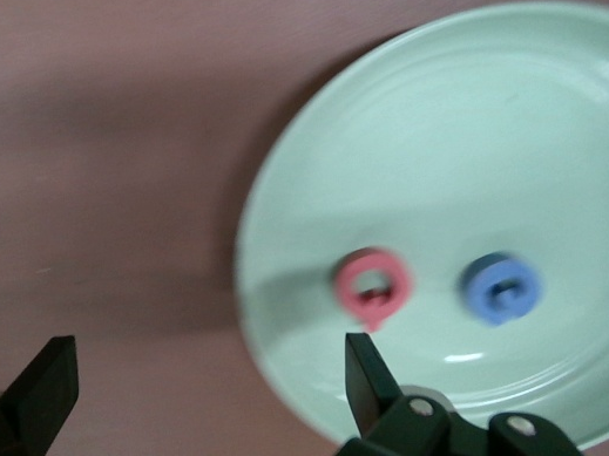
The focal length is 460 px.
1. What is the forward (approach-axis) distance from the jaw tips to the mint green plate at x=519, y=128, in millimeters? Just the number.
26
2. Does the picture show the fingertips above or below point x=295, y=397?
Above.
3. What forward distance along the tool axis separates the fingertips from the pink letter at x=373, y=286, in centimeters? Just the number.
3.9
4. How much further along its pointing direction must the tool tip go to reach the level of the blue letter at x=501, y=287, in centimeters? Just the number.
3.5
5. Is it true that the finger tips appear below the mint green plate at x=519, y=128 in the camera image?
Yes.
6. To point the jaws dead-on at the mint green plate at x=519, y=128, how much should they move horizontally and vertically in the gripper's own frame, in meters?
0.123 right, 0.077 up
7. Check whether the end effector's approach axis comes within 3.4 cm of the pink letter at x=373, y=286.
No.
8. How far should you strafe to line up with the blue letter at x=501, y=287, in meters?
0.126 right
